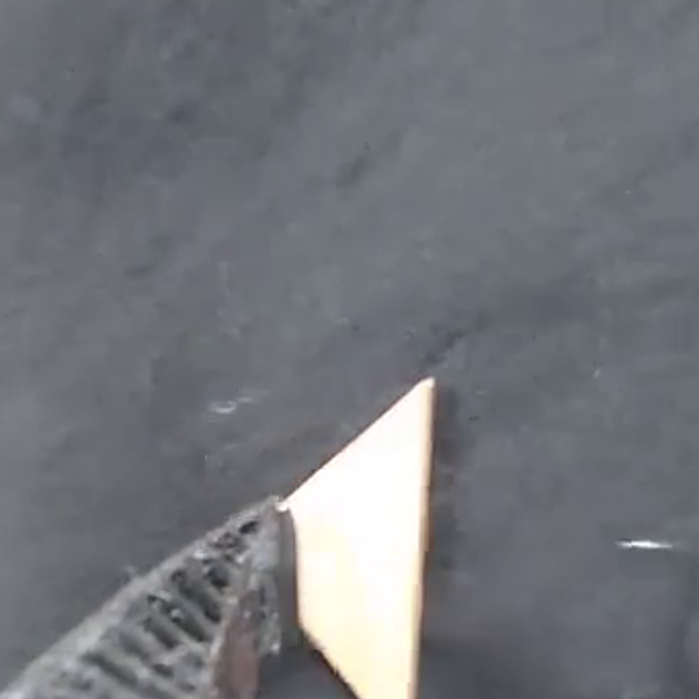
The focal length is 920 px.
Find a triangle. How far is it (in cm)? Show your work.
Position in the image: (361, 507)
Edges: (295, 557), (424, 564)
Apparent size = √((424 − 295)² + (564 − 557)²) = 129 px
Real size ≈ 1.7 cm
Depth = focal length × real size ÷ apparent size = 920 × 1.7 ÷ 129 = 12.1 cm
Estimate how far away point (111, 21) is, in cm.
12.3
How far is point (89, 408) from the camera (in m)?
0.12
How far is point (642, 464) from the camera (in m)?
0.12
